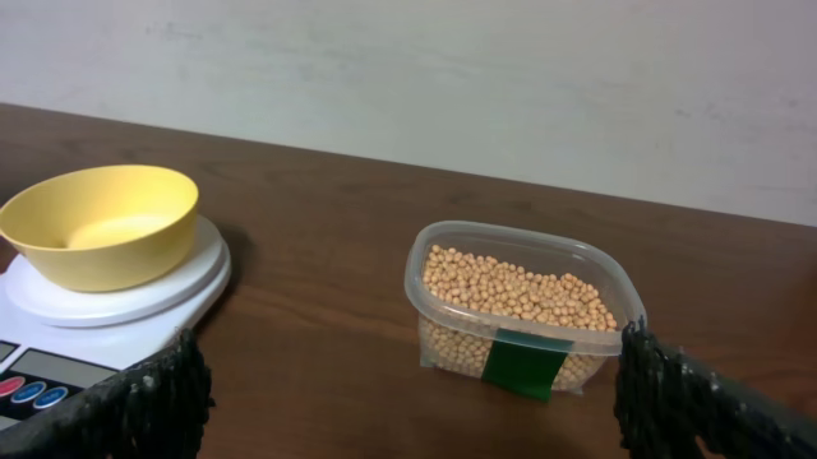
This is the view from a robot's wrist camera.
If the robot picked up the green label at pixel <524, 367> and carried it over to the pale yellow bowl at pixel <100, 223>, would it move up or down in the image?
Up
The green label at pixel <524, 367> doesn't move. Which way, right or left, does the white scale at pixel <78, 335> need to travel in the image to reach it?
Right
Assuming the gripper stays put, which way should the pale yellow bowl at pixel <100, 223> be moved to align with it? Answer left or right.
Right
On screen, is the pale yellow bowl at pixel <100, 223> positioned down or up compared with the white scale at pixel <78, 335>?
Up
